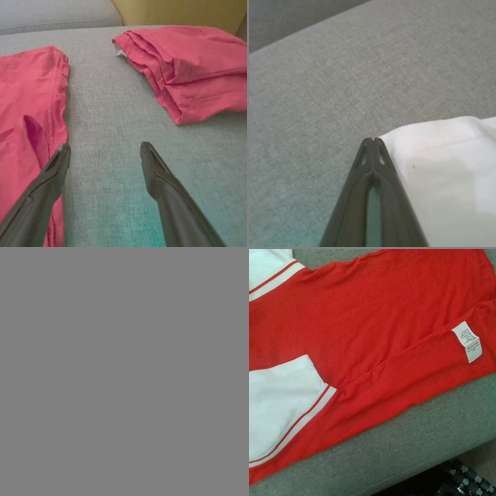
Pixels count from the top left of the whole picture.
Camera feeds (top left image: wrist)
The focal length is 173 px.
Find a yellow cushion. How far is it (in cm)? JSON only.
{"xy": [179, 8], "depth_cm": 39.7}
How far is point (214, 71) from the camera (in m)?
0.15
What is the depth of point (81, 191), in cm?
11.9
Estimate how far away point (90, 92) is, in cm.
17.8
